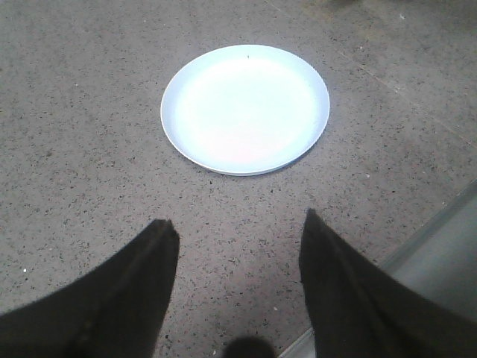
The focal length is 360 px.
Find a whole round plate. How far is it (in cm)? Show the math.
Pixel: (246, 107)
Edges: (161, 110), (329, 110)
Span in pixels = 329 - 161 = 168 px
True span ~ 18.0 cm
Depth = focal length * true span / span in pixels = 360 * 18.0 / 168 = 38.6 cm
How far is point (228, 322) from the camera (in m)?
0.294
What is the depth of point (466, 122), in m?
0.387
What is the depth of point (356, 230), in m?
0.330
